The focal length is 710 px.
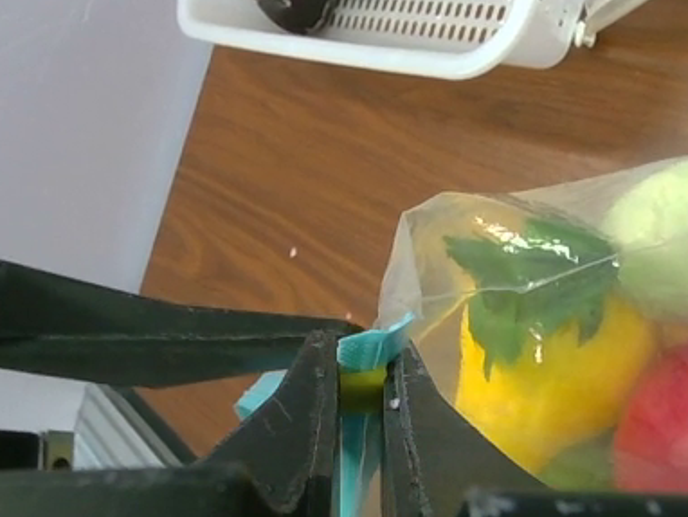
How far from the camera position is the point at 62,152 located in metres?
0.707

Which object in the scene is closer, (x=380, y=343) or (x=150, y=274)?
(x=380, y=343)

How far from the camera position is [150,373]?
0.165 meters

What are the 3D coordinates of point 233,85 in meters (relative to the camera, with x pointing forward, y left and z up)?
(0.699, 0.108, 0.169)

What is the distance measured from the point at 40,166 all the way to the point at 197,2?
0.246 m

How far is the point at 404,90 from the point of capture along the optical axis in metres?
0.533

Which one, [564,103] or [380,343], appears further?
[564,103]

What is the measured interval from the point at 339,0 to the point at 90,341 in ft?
1.649

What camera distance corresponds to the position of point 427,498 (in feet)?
0.227

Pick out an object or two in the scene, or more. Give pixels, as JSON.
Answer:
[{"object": "zipper", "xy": [357, 508]}]

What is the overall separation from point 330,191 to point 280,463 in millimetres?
504

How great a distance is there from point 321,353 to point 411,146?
408 mm

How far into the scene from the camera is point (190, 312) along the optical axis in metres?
0.149

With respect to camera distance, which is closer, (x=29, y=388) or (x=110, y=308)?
(x=110, y=308)

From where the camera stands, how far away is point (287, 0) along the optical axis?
1.829ft

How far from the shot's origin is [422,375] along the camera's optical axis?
11.8 cm

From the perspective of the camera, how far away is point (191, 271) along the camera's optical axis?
0.708 metres

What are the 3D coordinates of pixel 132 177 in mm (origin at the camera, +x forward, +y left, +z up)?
(760, 224, 86)
